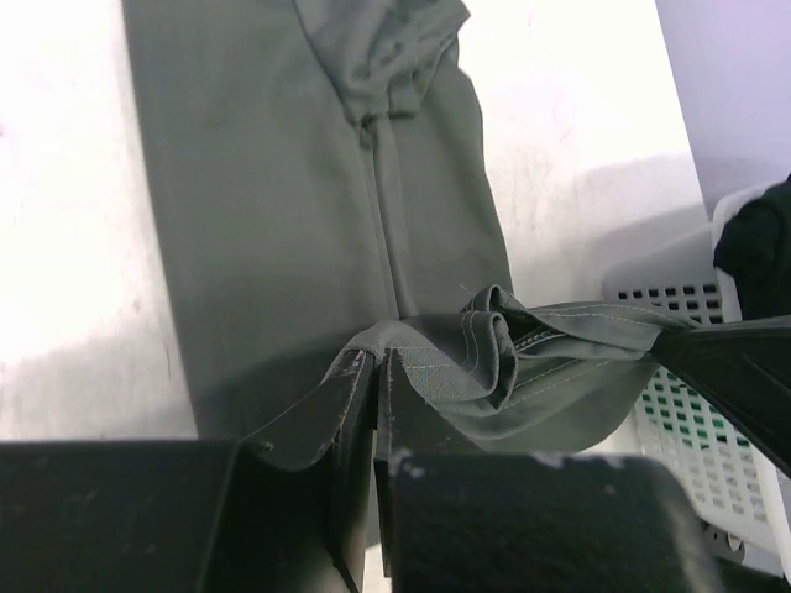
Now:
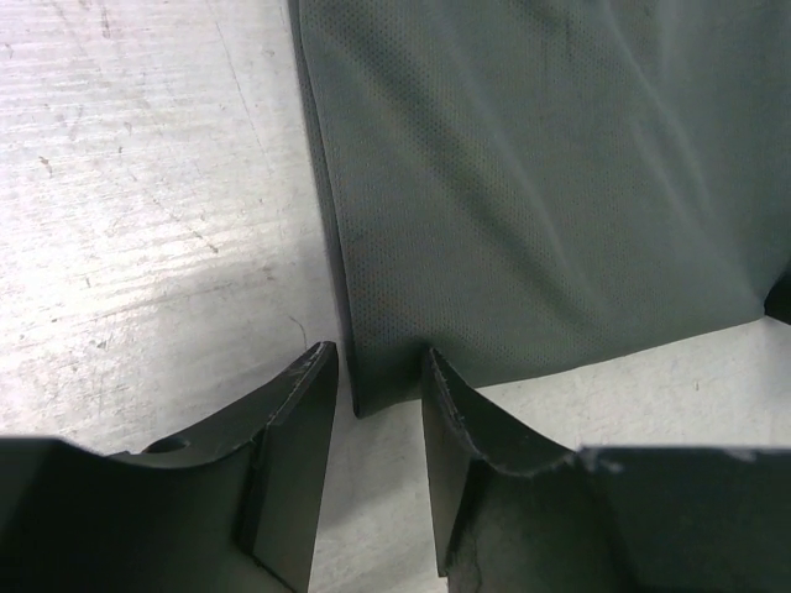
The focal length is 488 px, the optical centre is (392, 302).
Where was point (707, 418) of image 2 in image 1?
hidden
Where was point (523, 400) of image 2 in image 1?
hidden
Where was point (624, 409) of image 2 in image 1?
hidden
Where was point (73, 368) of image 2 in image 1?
out of view
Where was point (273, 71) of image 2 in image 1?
[137, 160]
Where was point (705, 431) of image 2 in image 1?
hidden
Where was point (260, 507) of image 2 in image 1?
on the gripper
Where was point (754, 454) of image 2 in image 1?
on the gripper
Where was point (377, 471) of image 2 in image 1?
hidden
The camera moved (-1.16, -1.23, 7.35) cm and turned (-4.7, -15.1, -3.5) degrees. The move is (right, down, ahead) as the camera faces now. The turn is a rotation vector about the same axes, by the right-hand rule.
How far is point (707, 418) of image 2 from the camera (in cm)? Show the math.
Match in image 1: hidden, so can't triangulate
Estimated depth ≈ 21.2 cm
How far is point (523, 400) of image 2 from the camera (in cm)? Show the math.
Match in image 1: hidden, so can't triangulate
Estimated depth ≈ 17.9 cm
